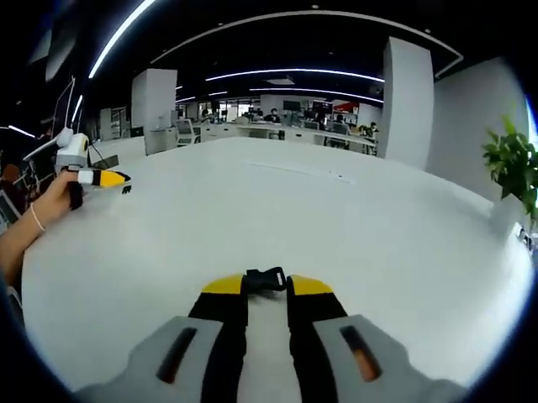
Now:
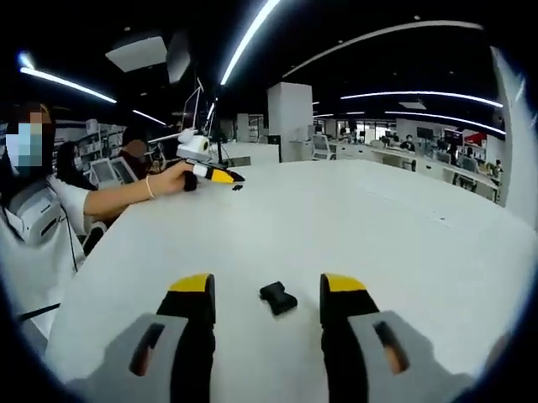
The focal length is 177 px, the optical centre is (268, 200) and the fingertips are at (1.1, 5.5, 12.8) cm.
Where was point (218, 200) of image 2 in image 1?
[111, 209]
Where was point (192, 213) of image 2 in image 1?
[89, 232]
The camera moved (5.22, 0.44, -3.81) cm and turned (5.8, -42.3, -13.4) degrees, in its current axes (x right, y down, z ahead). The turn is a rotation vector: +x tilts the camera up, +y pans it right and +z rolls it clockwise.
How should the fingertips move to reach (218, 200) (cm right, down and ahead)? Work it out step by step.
In image 1: (111, 209)
Lens distortion: too large to triangulate
Depth ~ 36.4 cm
Right of the camera ~ -10.5 cm
Down from the camera ~ -0.1 cm
From the fingertips = (right, down, depth) - fingertips = (-10.5, -0.1, 36.4) - (1.1, 5.5, 12.8) = (-11.6, -5.6, 23.6) cm
Would closing now pinch that exact spot? no
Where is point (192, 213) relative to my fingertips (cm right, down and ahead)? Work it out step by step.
In image 1: (89, 232)
Lens distortion: too large to triangulate
Depth ~ 30.3 cm
Right of the camera ~ -13.9 cm
Down from the camera ~ 2.4 cm
From the fingertips = (right, down, depth) - fingertips = (-13.9, 2.4, 30.3) - (1.1, 5.5, 12.8) = (-15.0, -3.1, 17.5) cm
Would closing now pinch that exact spot? no
